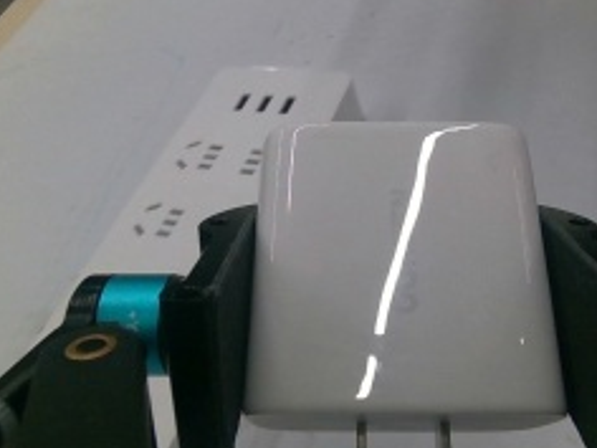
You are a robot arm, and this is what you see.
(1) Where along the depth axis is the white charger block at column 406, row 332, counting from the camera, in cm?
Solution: 8.9 centimeters
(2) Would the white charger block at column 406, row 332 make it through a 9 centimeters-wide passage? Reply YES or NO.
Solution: YES
